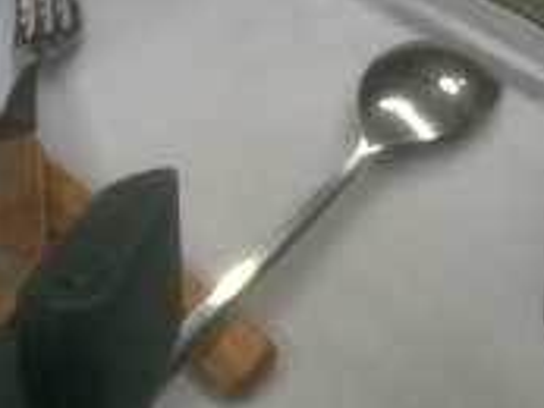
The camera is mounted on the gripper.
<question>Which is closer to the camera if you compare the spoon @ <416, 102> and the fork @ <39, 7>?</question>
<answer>The spoon.</answer>
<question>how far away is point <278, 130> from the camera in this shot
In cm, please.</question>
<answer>20.0 cm.</answer>
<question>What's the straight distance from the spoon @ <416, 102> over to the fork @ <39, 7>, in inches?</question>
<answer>5.4 in.</answer>
